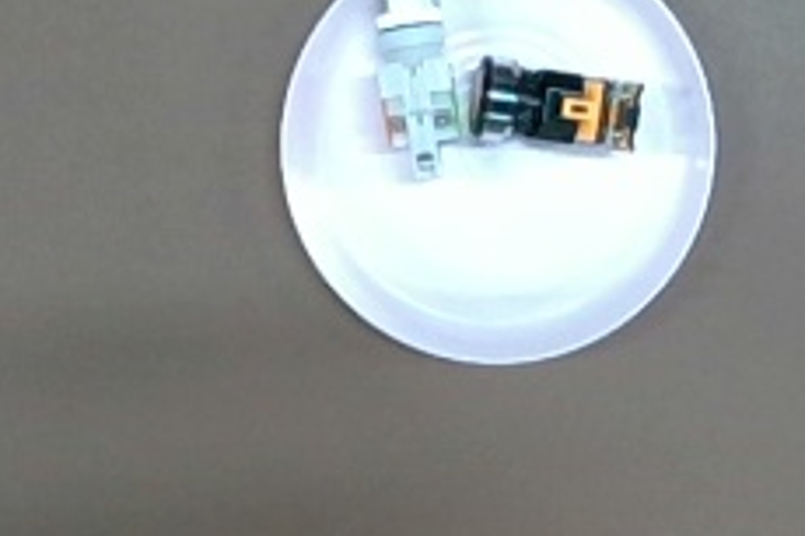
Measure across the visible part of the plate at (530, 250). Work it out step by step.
Real size ≈ 18.5 cm
Opposite edges: (281, 145), (715, 145)
Size in the image = 715 − 281 = 434 px
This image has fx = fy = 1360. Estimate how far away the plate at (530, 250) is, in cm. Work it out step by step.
Depth = focal length × real size ÷ size in the image = 1360 × 18.5 ÷ 434 = 58.0 cm
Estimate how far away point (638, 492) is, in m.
0.605
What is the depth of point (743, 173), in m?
0.588
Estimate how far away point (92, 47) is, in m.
0.593
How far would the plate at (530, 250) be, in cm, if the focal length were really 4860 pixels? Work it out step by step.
Depth = focal length × real size ÷ size in the image = 4860 × 18.5 ÷ 434 = 207.2 cm
